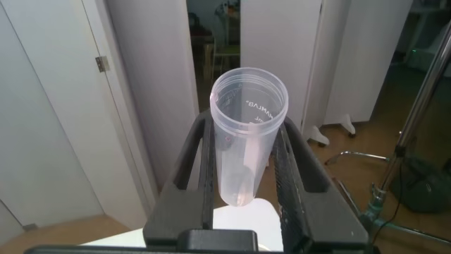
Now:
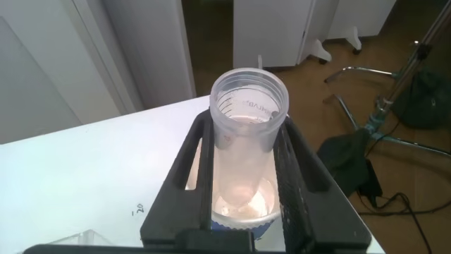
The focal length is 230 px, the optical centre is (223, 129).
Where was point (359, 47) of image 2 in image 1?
[353, 132]
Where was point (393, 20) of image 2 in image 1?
[381, 107]
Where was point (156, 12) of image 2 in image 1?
[179, 116]
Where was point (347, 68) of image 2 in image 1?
[344, 153]
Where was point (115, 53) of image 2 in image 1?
[143, 148]
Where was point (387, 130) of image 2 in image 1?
[388, 216]
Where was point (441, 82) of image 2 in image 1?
[431, 169]
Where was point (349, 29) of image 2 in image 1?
[343, 116]
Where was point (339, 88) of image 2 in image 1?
[339, 171]
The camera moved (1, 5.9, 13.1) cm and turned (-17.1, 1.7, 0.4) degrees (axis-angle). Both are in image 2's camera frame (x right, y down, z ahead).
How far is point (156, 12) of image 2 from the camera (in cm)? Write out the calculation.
Same point in image 1: (179, 116)
Lens distortion: small
With the camera's turn undone = (179, 116) rotated by (17.1, -1.7, -0.4) degrees = (168, 44)
Shift in y = 44 - 12 = 32 px
Pixels from centre = 44 - 129 = -85 px
Depth = (focal length * move down - pixels from centre * move ahead) / shift = (230 * 5.9 - (-85) * 13.1) / 32 = (1357 - (-1113.5)) / 32 = 2470.5 / 32 = 77.2 cm
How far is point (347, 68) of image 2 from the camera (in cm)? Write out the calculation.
Same point in image 1: (344, 153)
Lens distortion: small
With the camera's turn undone = (344, 153) rotated by (17.1, -1.7, -0.4) degrees = (337, 83)
Shift in y = 83 - 68 = 15 px
Pixels from centre = 83 - 129 = -46 px
Depth = (focal length * move down - pixels from centre * move ahead) / shift = (230 * 5.9 - (-46) * 13.1) / 15 = (1357 - (-602.6)) / 15 = 1959.6 / 15 = 130.6 cm
